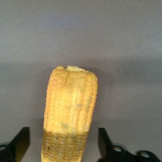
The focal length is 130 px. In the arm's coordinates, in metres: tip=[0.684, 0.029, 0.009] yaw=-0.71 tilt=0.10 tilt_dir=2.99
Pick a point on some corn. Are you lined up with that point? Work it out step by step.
Corn: pixel (70, 110)
Where the gripper would land: (65, 132)
Offset right in the image ≈ 0.011 m
Offset up in the image ≈ 0.041 m
Image right, in the arm's axes = (cos(yaw), sin(yaw)) = (cos(-0.71), sin(-0.71)) = (0.758, -0.652)
Image up, in the arm's axes = (-sin(yaw), cos(yaw)) = (0.652, 0.758)
Move = offset right · image right + offset up · image up = 0.011 · (0.758, -0.652) + 0.041 · (0.652, 0.758) = (0.035, 0.024) m
Target = tip + move = (0.684, 0.029) + (0.035, 0.024) = (0.719, 0.053) m
Length of the move = √(0.035² + 0.024²) = 0.042 m
Lined up (within 0.02 m)? 0.042 ≥ 0.02, so no
